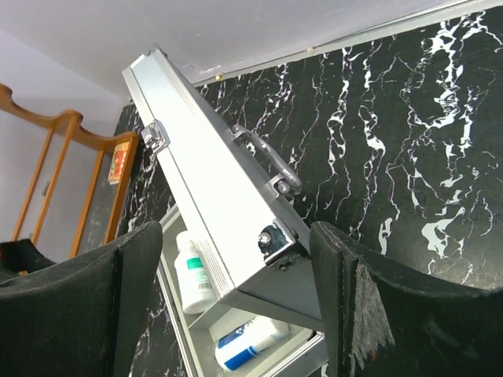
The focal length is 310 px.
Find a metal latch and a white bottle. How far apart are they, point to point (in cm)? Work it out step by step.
Metal latch: at (154, 135), depth: about 19.8 cm
White bottle: at (240, 345), depth: about 30.9 cm
Gap across the image: about 19.8 cm
Depth gap = 30.9 - 19.8 = 11.1 cm
Distance = sqrt(gap across the image^2 + depth gap^2) = sqrt(19.8^2 + 11.1^2) = 22.7 cm
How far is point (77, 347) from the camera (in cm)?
7.3
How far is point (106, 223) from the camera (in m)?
0.77
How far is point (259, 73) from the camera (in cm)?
60.2
